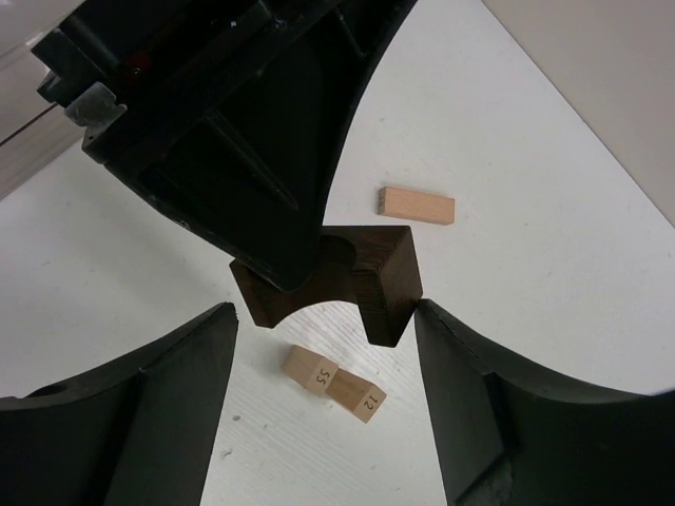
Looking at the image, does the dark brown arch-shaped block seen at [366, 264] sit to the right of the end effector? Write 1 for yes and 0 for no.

1

